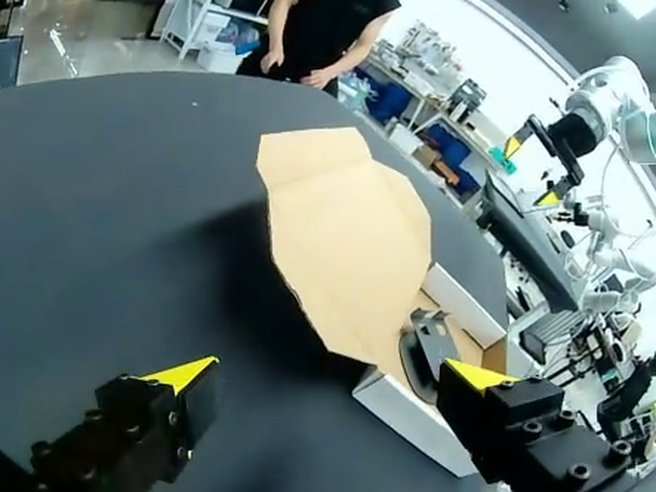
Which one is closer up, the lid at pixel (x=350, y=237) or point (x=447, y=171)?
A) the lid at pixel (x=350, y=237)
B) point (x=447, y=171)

A

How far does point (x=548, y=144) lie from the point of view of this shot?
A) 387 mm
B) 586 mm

A

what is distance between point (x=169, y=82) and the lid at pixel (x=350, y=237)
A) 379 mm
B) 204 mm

A

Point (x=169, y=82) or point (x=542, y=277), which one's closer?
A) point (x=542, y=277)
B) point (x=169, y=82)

B

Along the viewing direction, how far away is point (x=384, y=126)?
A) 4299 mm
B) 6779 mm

A

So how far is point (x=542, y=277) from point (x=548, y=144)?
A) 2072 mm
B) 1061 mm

B

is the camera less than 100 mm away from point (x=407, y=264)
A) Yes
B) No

B

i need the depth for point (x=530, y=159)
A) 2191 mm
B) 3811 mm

B

